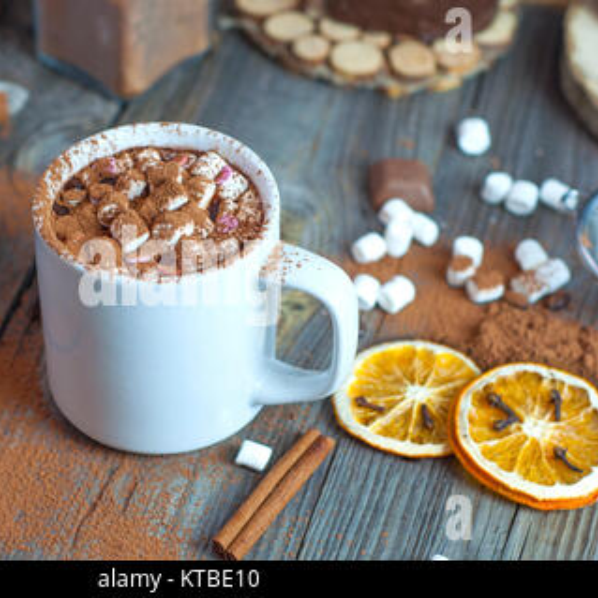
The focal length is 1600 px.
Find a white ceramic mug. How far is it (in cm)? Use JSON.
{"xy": [184, 338], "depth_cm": 54.0}
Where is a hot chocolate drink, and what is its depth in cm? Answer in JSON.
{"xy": [156, 212], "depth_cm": 55.1}
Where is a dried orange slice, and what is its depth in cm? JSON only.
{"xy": [403, 396], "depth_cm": 59.7}
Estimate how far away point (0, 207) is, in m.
0.68
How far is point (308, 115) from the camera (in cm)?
72.8
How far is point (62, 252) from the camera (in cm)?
53.2
